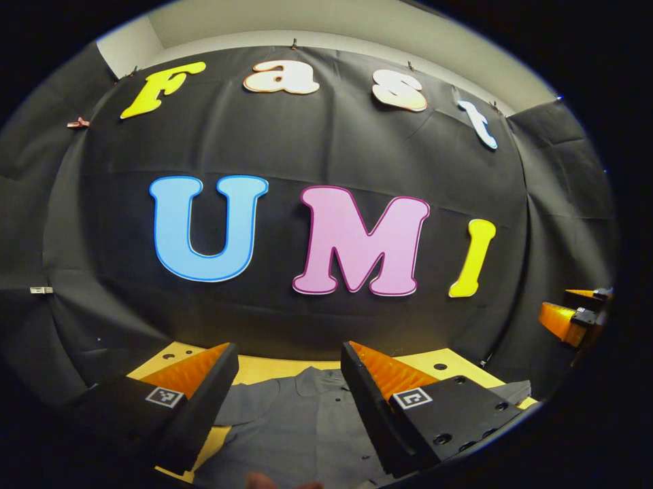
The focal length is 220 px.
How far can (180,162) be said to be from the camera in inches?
18.38

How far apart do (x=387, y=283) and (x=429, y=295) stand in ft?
0.591

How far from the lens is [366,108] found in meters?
0.547

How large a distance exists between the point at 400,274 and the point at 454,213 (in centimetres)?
29.2

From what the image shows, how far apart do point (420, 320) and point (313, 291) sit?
0.403 m

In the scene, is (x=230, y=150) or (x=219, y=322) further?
(x=219, y=322)

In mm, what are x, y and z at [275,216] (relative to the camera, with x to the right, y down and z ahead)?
(-130, -81, 542)

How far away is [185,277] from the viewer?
50.5cm

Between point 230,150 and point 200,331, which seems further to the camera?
point 200,331

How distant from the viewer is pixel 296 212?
55.1 cm

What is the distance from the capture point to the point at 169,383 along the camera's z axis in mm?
65

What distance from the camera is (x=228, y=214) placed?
20.15 inches

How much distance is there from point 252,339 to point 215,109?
0.831m

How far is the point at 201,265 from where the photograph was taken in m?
0.509

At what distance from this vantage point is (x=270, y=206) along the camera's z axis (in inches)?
21.12

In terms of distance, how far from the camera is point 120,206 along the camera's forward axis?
0.429 meters

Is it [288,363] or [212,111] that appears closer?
[212,111]

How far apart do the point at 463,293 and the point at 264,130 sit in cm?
88.6

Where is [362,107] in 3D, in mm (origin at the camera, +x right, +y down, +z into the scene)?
(132, -478, 545)

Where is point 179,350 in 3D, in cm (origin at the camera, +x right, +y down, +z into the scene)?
(-50.1, 42.9, 54.9)

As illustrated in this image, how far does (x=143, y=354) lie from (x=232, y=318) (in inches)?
16.56
